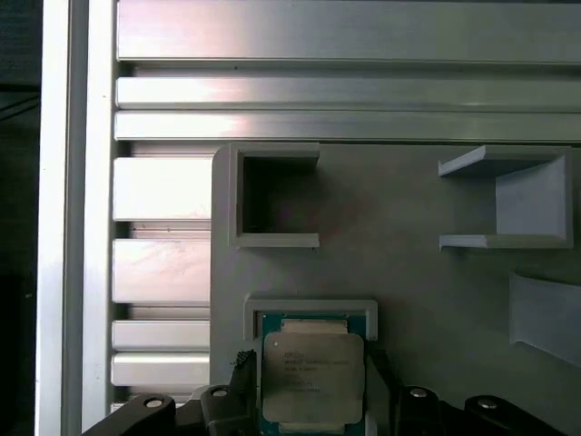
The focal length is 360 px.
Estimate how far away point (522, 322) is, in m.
0.163
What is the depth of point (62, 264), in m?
0.173
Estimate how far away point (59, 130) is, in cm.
17.5
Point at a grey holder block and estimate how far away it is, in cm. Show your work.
Position in the image: (531, 176)
Endpoints: (505, 146), (505, 248)
Size in the image = 248 - 146 = 102 px
Real size ≈ 3.8 cm
Depth = focal length · real size / size in the image = 360 · 3.8 / 102 = 13.4 cm
